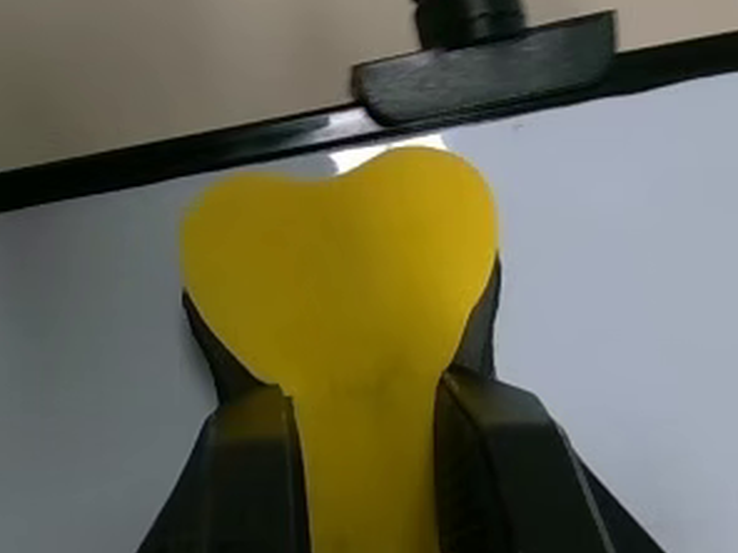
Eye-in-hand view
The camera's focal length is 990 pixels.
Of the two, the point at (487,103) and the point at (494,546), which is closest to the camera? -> point at (494,546)
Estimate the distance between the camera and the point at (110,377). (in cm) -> 10.9
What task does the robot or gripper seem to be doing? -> It seems to be working at a black-edged white board, perhaps to wipe it or to reach the black piece on its edge.
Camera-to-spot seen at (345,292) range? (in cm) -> 10.0
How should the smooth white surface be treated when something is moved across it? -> Use light, even pressure so that it doesn't get scratched.
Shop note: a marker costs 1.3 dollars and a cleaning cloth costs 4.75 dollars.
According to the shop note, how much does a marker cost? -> 1.3 dollars
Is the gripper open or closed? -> Its two dark jaws are apart, with a yellow piece showing between them.
